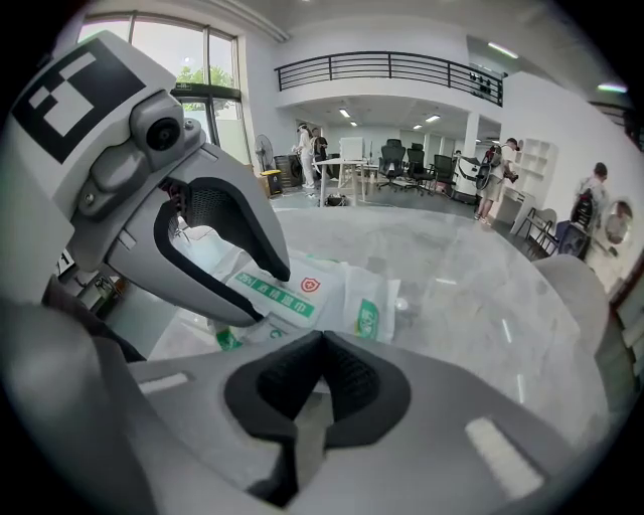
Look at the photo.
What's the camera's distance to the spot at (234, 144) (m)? 2.93 m
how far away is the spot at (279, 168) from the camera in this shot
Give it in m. 3.84 m
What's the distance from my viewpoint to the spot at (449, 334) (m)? 0.12 m
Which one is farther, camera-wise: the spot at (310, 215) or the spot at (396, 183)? the spot at (396, 183)
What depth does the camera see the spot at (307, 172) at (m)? 3.60 m
